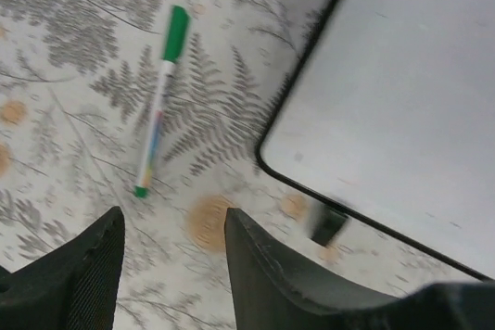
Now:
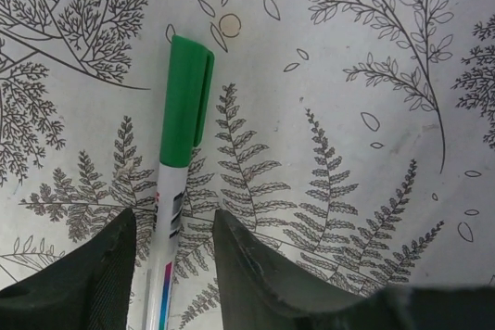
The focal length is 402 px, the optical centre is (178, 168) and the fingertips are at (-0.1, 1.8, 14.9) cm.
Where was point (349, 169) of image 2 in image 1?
[254, 75]
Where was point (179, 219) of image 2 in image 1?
[167, 96]
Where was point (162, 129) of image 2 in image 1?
[165, 50]
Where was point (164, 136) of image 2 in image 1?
[165, 54]
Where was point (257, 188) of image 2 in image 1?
[208, 83]
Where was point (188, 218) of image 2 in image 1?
[173, 97]
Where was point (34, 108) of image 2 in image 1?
[107, 40]
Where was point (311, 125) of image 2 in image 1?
[235, 53]
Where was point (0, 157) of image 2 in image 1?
[85, 62]
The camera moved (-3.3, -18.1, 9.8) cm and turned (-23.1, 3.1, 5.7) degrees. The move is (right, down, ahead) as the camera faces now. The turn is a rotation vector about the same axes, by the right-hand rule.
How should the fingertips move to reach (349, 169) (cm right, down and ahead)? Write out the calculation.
Match in image 1: (254, 75)
Lens distortion: small
Corrected for the turn = (254, 75) rotated by (23.1, -3.1, -5.7) degrees = (224, -131)
Disparity in y = -131 - 169 = -300 px
Pixels from centre = -131 - 168 = -299 px
Depth = (focal length × move down - pixels from centre × move ahead) / disparity = (402 × (-18.1) - (-299) × 9.8) / (-300) = (-7276.2 - (-2930.2)) / (-300) = -4346 / (-300) = 14.5 cm
Right of the camera = (x - centre x) × depth / focal length = (349 - 178) × 14.5 / 402 = 6.2 cm
Down from the camera = (y - centre y) × depth / focal length = (169 - 168) × 14.5 / 402 = 0.0 cm
From the fingertips = (right, down, depth) - fingertips = (6.2, 0.0, 14.5) - (-0.1, 1.8, 14.9) = (6.3, -1.8, -0.4) cm
If I closed now, would that point be between the fingertips? no
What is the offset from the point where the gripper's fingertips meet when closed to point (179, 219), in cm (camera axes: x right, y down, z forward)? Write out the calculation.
Match in image 1: (167, 96)
Lens distortion: small
Corrected for the turn = (167, 96) rotated by (23.1, -3.1, -5.7) degrees = (123, -93)
Disparity in y = -93 - 219 = -312 px
Pixels from centre = -93 - 168 = -261 px
Depth = (focal length × move down - pixels from centre × move ahead) / disparity = (402 × (-18.1) - (-261) × 9.8) / (-312) = (-7276.2 - (-2557.8)) / (-312) = -4718.4 / (-312) = 15.1 cm
Right of the camera = (x - centre x) × depth / focal length = (179 - 178) × 15.1 / 402 = 0.0 cm
Down from the camera = (y - centre y) × depth / focal length = (219 - 168) × 15.1 / 402 = 1.9 cm
From the fingertips = (right, down, depth) - fingertips = (0.0, 1.9, 15.1) - (-0.1, 1.8, 14.9) = (0.1, 0.1, 0.2) cm
If I closed now, would that point be between the fingertips? yes
